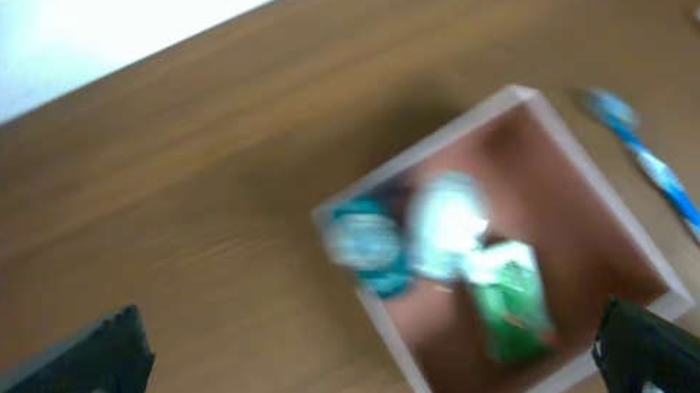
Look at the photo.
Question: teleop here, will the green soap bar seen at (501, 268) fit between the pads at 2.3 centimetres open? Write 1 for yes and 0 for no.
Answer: 0

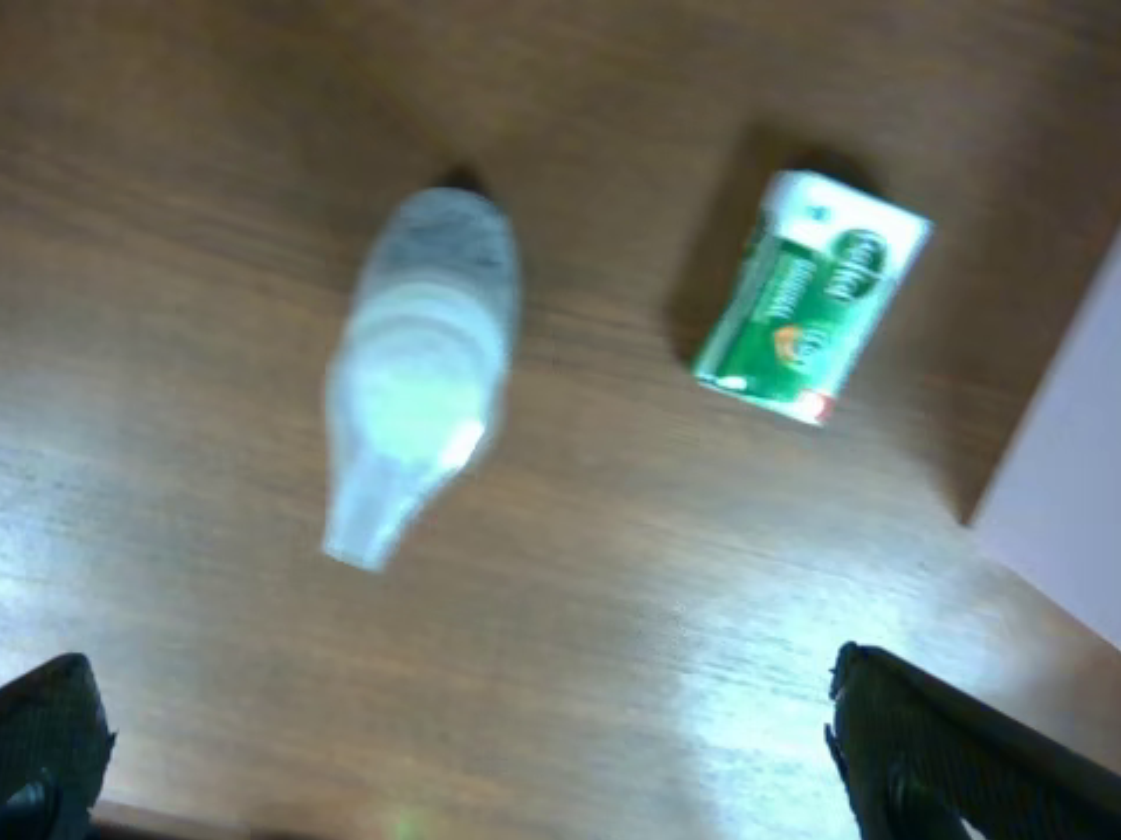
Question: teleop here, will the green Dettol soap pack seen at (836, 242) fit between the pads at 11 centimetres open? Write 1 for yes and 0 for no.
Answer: 1

